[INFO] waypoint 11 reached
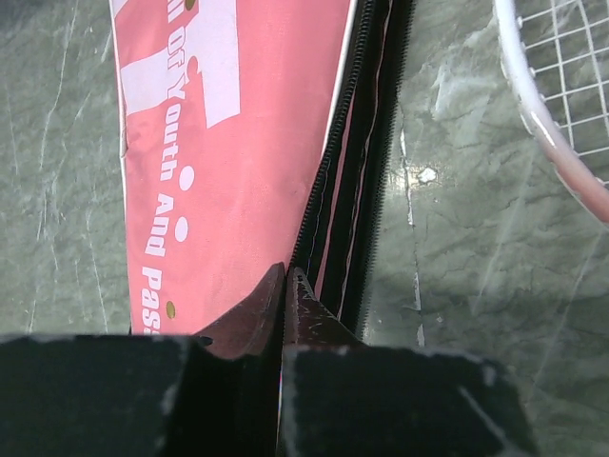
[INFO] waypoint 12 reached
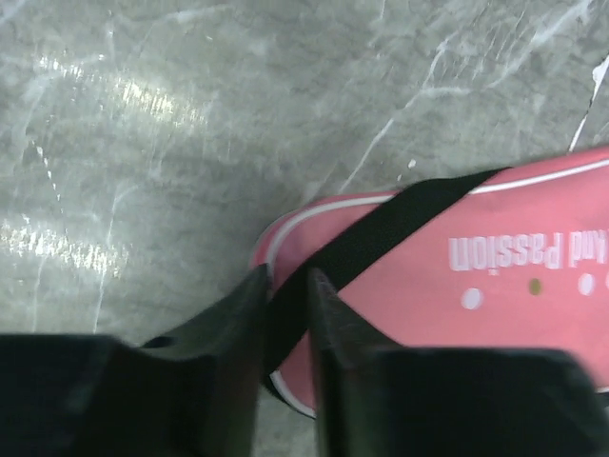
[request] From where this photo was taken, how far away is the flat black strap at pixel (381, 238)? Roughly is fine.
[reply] 18 cm
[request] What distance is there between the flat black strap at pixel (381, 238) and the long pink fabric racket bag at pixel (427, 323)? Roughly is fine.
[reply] 5 cm
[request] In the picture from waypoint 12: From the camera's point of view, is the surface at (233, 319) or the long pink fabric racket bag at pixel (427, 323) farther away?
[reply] the long pink fabric racket bag at pixel (427, 323)
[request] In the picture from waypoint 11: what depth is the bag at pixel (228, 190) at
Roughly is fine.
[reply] 15 cm
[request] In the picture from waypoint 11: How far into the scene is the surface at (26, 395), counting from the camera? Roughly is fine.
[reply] 3 cm
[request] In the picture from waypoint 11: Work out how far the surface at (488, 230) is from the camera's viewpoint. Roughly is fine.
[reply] 15 cm
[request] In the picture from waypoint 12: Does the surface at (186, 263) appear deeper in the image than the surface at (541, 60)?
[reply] no
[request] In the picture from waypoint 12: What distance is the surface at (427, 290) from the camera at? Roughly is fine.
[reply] 19 cm
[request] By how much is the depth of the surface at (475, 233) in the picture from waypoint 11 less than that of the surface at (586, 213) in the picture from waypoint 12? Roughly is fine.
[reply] 6 cm
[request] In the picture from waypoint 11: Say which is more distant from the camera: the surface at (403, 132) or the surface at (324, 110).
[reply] the surface at (403, 132)
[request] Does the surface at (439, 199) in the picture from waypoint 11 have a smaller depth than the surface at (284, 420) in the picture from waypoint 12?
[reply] yes
